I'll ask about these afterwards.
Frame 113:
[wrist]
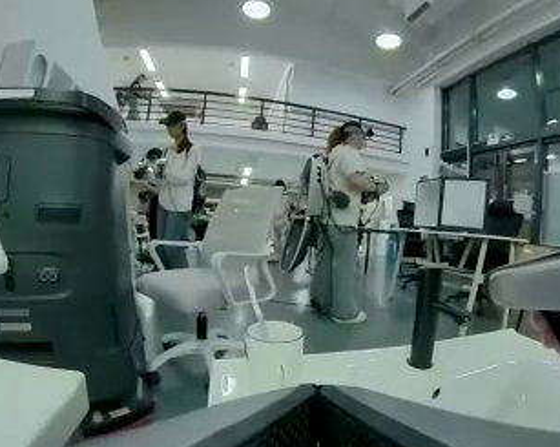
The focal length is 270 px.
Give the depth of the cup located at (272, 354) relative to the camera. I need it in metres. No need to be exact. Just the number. 0.3
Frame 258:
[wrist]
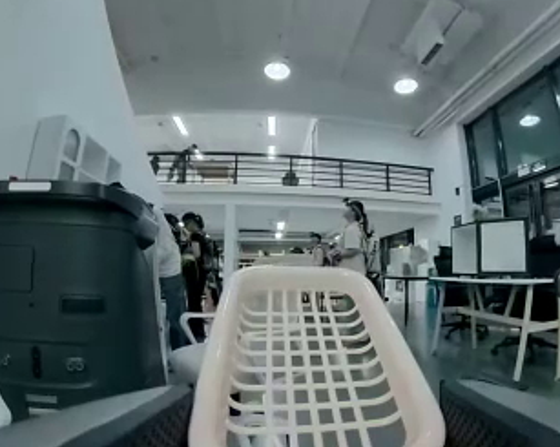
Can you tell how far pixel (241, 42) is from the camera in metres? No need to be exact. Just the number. 5.1
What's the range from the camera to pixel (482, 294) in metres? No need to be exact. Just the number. 2.0
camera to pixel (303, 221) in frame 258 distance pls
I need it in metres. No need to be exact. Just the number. 6.2
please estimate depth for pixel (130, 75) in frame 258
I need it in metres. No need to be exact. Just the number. 5.6
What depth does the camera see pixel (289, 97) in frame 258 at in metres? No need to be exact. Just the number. 6.2
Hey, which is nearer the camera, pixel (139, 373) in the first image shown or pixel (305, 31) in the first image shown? pixel (139, 373) in the first image shown
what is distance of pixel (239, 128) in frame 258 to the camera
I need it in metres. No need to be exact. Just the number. 6.6
